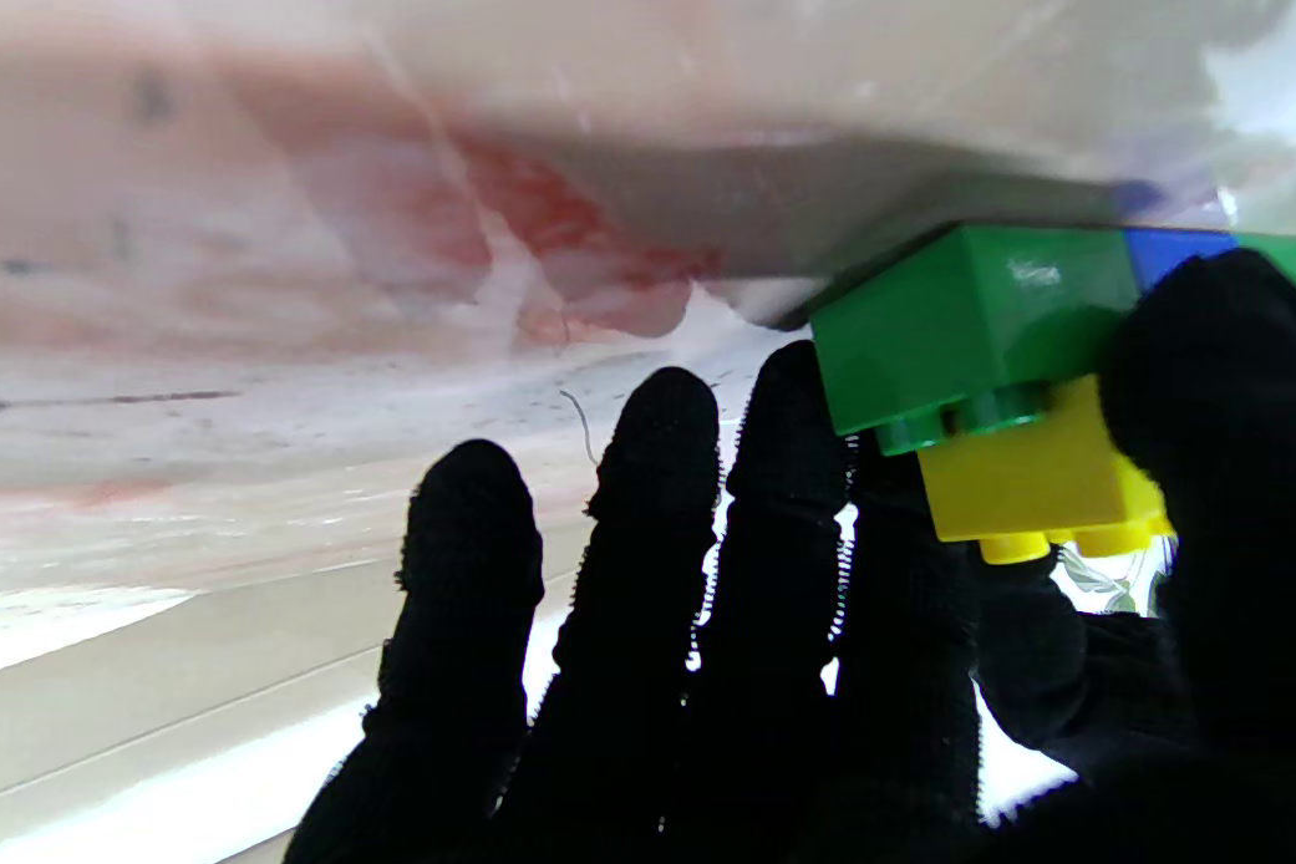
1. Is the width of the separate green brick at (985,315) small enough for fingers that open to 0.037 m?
Yep.
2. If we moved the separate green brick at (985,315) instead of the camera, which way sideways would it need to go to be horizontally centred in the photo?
Left.
